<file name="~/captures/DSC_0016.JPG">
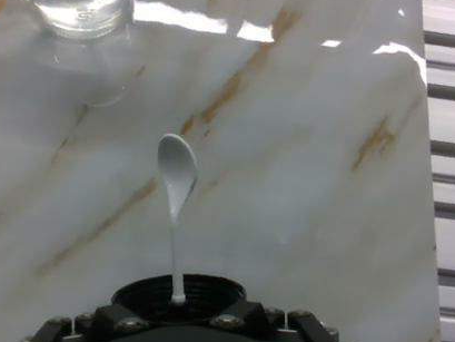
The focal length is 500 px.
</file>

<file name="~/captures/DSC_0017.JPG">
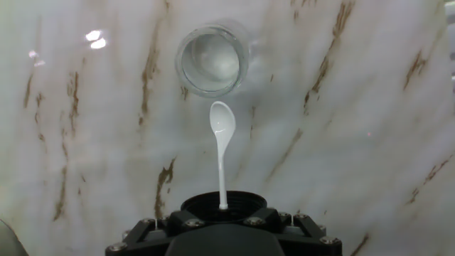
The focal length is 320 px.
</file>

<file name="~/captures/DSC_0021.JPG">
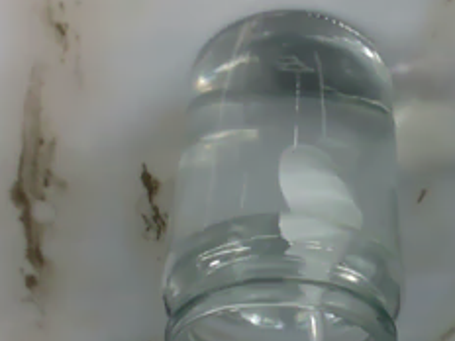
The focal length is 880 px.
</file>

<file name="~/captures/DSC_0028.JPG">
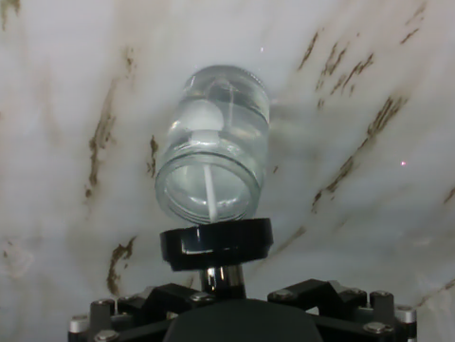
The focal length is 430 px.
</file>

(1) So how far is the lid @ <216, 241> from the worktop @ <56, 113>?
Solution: Estimated: 193mm.
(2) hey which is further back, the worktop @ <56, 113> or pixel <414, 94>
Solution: the worktop @ <56, 113>
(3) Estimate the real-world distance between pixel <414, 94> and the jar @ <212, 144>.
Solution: They're about 156mm apart.
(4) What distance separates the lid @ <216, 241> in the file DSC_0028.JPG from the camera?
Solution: Close to 219mm.
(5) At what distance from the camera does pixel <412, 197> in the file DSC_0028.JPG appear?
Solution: I'd say 353mm.
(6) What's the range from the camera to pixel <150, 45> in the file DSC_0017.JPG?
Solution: Pixel <150, 45> in the file DSC_0017.JPG sits about 368mm away.
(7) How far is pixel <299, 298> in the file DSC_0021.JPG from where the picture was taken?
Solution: Around 204mm.
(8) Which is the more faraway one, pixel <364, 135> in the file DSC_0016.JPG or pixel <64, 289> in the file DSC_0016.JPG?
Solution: My answer is pixel <364, 135> in the file DSC_0016.JPG.
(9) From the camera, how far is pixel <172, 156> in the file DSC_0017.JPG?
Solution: Depth: 417mm.
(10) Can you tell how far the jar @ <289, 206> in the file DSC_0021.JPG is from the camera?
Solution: Close to 218mm.
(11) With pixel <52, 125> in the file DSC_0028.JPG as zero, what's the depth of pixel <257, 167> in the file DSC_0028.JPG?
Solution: Depth difference is -108mm.
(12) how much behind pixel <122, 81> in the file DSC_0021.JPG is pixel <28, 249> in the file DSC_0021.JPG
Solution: 76mm behind.
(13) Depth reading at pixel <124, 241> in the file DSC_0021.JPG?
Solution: The depth is 361mm.
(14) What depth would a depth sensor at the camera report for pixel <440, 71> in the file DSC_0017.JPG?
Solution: About 344mm.
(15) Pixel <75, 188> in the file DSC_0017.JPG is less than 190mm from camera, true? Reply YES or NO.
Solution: NO.
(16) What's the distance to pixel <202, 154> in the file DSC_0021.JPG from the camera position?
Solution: The camera is 249mm from pixel <202, 154> in the file DSC_0021.JPG.
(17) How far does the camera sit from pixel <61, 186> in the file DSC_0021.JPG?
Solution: 338mm or so.
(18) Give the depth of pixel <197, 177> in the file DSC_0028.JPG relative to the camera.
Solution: Its depth is about 242mm.
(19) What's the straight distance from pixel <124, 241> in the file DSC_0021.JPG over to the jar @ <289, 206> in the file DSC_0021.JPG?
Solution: ~155mm
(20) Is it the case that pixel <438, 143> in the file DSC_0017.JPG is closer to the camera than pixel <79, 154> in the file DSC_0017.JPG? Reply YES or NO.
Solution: YES.
